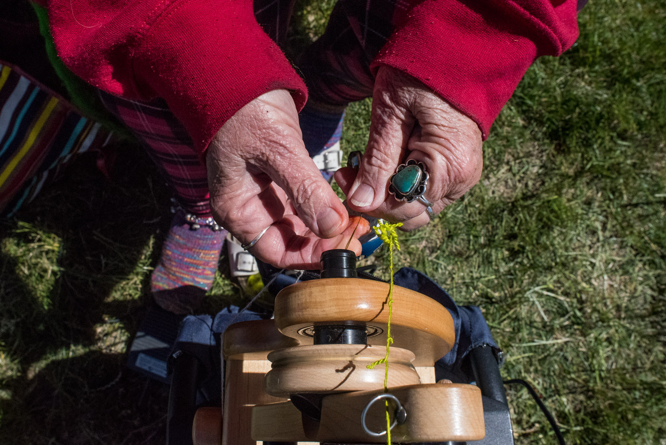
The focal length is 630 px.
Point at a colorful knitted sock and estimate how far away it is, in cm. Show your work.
Pixel: (186, 265)
Edges: (170, 311), (201, 225)
Span in pixels = √((201 - 170)² + (311 - 225)²) = 91 px
Real span ≈ 11.0 cm
Distance from the camera = focal length × real span / span in pixels = 630 × 11.0 / 91 = 76.2 cm
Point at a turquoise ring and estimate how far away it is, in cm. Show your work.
Pixel: (409, 181)
Edges: (395, 198), (422, 163)
Span in pixels = √((422 - 395)² + (198 - 163)²) = 44 px
Real span ≈ 3.4 cm
Distance from the camera = focal length × real span / span in pixels = 630 × 3.4 / 44 = 48.7 cm
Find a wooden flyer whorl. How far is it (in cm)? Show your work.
Pixel: (369, 312)
Edges: (275, 299), (453, 331)
Span in pixels = √((453 - 275)² + (331 - 299)²) = 181 px
Real span ≈ 11.3 cm
Distance from the camera = focal length × real span / span in pixels = 630 × 11.3 / 181 = 39.3 cm
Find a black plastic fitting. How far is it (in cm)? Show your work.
Pixel: (339, 334)
Edges: (314, 334), (367, 334)
Span in pixels = 367 - 314 = 53 px
Real span ≈ 3.4 cm
Distance from the camera = focal length × real span / span in pixels = 630 × 3.4 / 53 = 40.4 cm
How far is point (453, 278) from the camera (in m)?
0.813
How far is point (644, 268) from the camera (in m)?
0.843
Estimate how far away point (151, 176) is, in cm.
81.9
